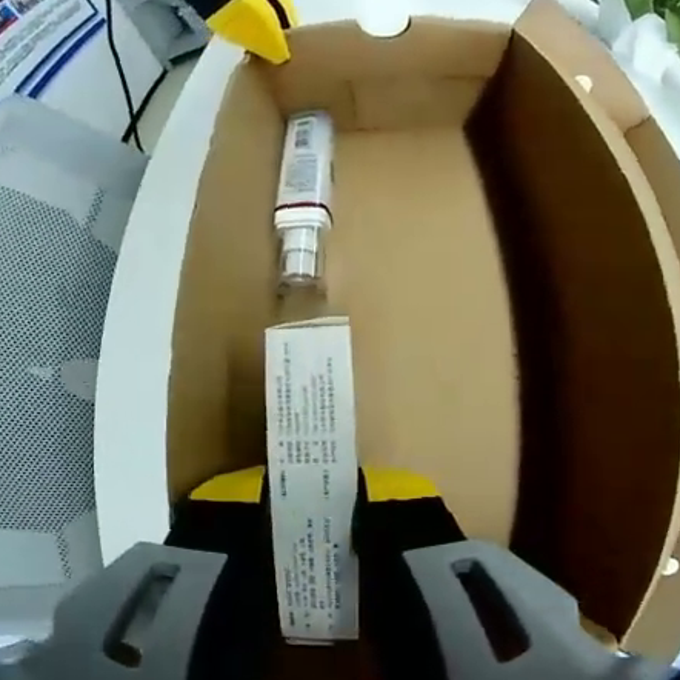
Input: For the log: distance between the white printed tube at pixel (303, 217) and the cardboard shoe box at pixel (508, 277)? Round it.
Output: approx 0.11 m
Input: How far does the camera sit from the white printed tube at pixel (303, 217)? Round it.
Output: That's 0.15 m.
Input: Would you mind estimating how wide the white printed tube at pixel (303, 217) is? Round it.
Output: I'd put it at 0.03 m.
